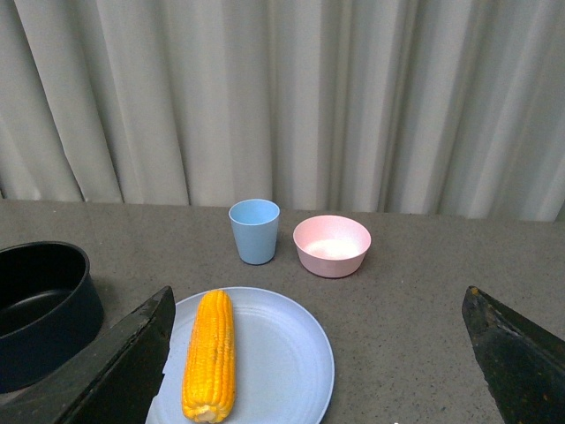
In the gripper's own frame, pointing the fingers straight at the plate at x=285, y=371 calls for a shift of 0.2 inches left and 10.8 inches down.
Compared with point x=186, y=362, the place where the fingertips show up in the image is higher.
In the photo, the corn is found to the left of the gripper.
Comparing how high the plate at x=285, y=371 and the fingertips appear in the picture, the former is lower.
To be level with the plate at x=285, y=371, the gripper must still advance 6.9 inches.
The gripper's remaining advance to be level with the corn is 5.2 inches.
